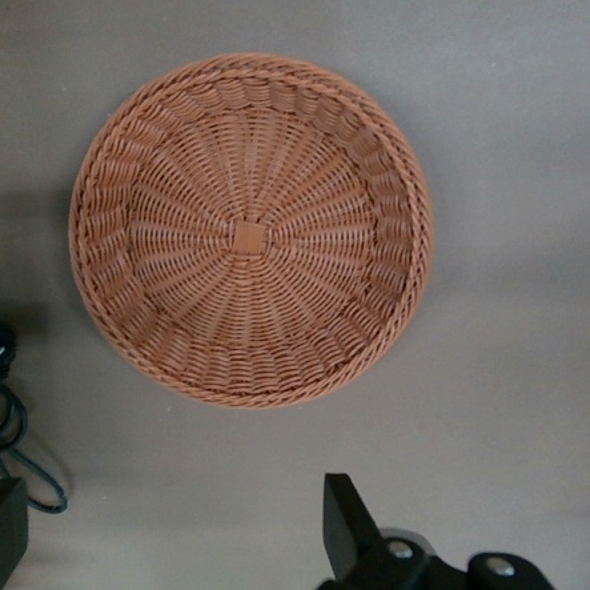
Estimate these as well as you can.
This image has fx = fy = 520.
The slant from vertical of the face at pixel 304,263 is 88°.
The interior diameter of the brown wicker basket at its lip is 0.272 m.
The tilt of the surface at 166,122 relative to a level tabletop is 59°.
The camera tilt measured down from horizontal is 70°.
